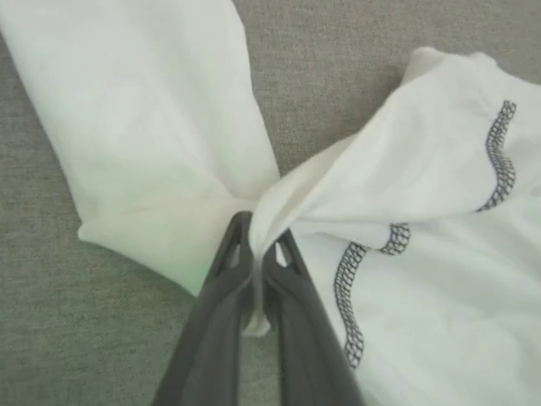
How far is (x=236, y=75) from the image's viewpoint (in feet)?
0.460

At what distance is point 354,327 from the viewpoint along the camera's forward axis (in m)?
0.137

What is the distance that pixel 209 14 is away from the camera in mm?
139

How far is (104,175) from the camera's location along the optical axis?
0.119 metres

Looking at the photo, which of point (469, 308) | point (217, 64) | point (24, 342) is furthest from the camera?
point (469, 308)

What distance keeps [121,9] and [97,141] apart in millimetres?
55

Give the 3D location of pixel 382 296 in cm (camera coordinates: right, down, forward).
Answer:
(4.4, 3.7, 14.5)

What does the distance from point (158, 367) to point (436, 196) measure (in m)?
0.115

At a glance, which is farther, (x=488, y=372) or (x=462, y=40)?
(x=462, y=40)

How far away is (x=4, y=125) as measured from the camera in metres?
0.114

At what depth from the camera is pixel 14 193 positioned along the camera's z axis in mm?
112

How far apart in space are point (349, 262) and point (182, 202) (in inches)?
2.69

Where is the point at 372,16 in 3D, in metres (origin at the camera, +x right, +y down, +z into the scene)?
(0.049, -0.089, 0.171)

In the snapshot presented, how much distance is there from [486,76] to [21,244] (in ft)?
0.643

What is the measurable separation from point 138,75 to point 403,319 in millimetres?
141

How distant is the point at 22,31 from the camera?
0.377 ft

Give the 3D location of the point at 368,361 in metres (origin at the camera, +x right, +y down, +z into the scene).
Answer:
(0.036, 0.059, 0.136)

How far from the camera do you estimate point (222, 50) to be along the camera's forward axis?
0.457 ft

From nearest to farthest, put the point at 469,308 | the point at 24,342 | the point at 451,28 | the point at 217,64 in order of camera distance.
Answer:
the point at 24,342 < the point at 217,64 < the point at 469,308 < the point at 451,28

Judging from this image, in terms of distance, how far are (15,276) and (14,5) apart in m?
0.094

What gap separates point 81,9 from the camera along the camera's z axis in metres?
0.125

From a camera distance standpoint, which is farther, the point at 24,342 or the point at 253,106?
the point at 253,106

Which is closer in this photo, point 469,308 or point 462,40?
point 469,308
